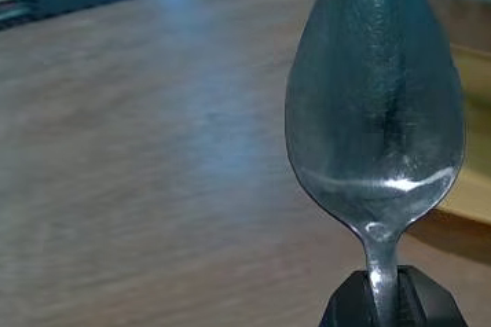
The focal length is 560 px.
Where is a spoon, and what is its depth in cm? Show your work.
Pixel: (374, 114)
Endpoints: (303, 186), (450, 186)
Size in the image = 450 - 303 = 147 px
True size: about 3.2 cm
Distance = focal length * true size / size in the image = 560 * 3.2 / 147 = 12.2 cm
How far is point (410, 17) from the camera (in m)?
0.134
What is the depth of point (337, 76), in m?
0.132
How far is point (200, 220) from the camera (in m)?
0.247
